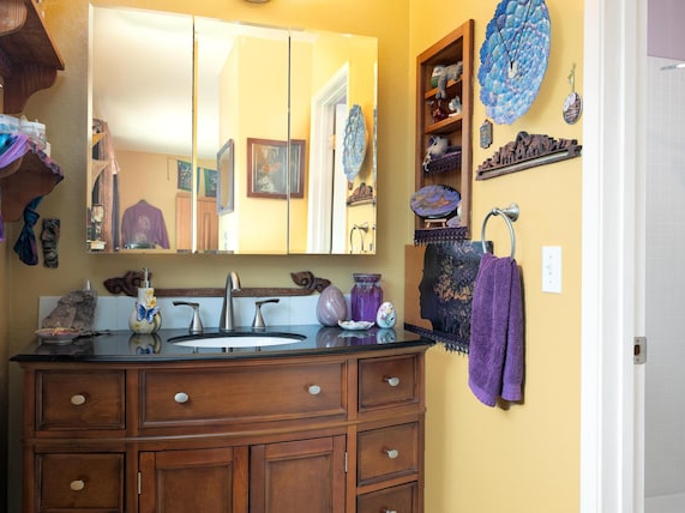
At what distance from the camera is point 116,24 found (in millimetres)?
2036

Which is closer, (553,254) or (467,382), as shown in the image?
(553,254)

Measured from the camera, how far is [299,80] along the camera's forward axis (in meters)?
2.23

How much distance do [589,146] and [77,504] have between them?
5.54 feet

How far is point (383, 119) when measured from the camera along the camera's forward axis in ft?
7.95

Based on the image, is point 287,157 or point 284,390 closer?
point 284,390

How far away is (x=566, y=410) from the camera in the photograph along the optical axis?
1436 mm

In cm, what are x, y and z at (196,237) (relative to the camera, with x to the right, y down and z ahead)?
(-54, -7, 211)

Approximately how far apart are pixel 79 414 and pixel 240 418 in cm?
45

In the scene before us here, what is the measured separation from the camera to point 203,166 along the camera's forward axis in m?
2.13

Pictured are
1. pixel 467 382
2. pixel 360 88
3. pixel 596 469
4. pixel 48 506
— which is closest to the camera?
pixel 596 469

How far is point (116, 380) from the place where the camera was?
1641 millimetres

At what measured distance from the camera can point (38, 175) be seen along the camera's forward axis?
1822 mm

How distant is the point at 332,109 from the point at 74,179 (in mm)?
999

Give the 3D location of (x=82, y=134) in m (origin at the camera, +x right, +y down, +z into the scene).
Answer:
(-0.95, -0.44, 2.09)

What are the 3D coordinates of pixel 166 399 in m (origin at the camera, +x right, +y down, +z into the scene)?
(-0.51, 0.42, 1.67)

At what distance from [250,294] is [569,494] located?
1339 mm

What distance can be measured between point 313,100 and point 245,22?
1.27ft

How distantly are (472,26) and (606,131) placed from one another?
2.54ft

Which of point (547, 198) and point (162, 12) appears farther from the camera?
point (162, 12)

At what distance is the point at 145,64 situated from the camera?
6.79 feet

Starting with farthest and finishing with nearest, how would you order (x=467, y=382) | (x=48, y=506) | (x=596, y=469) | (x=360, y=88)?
(x=360, y=88) → (x=467, y=382) → (x=48, y=506) → (x=596, y=469)

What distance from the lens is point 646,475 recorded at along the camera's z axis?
2548 mm
